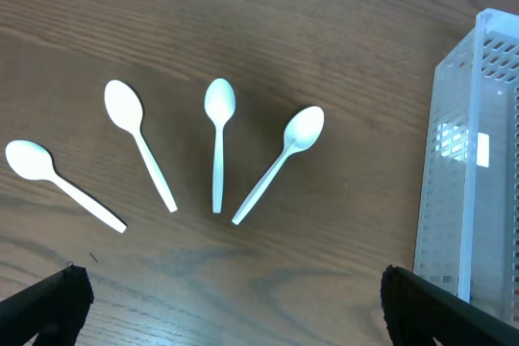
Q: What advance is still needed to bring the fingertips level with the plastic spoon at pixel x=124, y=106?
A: 0.285 m
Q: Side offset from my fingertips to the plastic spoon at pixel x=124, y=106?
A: Left 0.124 m
